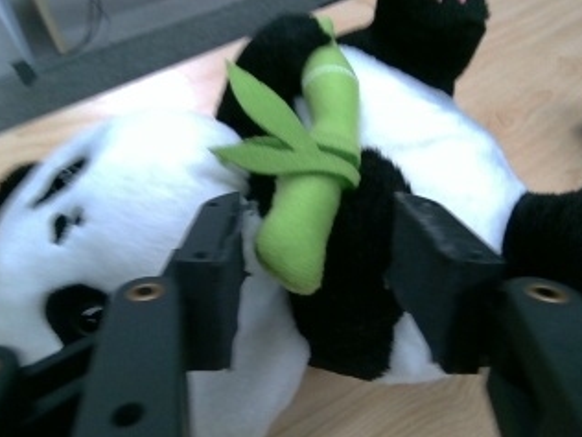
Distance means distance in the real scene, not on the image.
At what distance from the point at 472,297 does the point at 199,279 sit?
0.050 meters

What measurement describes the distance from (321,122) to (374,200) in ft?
0.100

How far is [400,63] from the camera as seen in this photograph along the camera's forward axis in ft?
0.515

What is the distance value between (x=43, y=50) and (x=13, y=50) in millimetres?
109

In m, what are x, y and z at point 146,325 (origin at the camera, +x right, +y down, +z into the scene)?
(-0.022, 0.016, 0.060)

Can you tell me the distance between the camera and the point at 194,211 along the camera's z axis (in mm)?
104

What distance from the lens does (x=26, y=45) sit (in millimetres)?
1251

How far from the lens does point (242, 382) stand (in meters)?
0.119

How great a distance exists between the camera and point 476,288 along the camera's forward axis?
2.94 inches

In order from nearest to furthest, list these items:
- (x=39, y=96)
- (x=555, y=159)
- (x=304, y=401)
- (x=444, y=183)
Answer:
(x=444, y=183) < (x=304, y=401) < (x=555, y=159) < (x=39, y=96)

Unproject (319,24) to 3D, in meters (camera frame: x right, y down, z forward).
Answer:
(0.011, -0.073, 0.150)

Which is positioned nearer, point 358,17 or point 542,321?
point 542,321

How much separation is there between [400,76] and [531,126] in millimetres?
198

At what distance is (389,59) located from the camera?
157 mm

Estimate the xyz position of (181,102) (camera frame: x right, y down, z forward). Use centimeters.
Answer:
(-8.0, -8.5, 29.0)

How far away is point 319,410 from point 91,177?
5.59 inches

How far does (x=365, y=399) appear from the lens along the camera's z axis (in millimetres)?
188

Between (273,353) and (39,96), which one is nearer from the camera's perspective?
(273,353)

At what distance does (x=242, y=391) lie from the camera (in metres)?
0.119

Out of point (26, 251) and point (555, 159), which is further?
point (555, 159)

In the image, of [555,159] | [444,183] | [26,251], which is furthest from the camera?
[555,159]

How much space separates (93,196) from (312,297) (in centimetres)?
6.8

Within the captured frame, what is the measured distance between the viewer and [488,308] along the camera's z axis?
0.075 m
